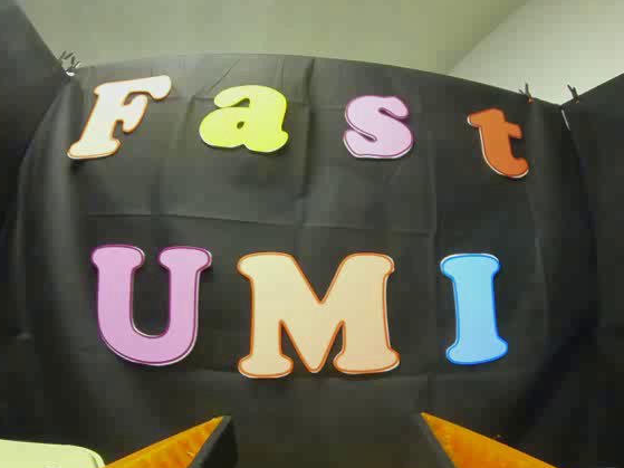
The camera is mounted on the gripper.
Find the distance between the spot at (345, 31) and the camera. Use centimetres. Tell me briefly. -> Along the camera's viewing axis, the spot at (345, 31) is 163.6 centimetres out.
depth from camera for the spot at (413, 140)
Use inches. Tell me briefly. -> In this image, the depth of the spot at (413, 140) is roughly 33.4 inches.
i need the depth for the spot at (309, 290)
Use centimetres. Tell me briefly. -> In this image, the depth of the spot at (309, 290) is roughly 71.4 centimetres.
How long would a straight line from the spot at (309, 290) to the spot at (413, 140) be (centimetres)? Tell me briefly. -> The spot at (309, 290) and the spot at (413, 140) are 50.2 centimetres apart.
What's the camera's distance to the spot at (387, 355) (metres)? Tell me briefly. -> Relative to the camera, the spot at (387, 355) sits at a depth of 0.674 metres.
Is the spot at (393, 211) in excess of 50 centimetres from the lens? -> yep
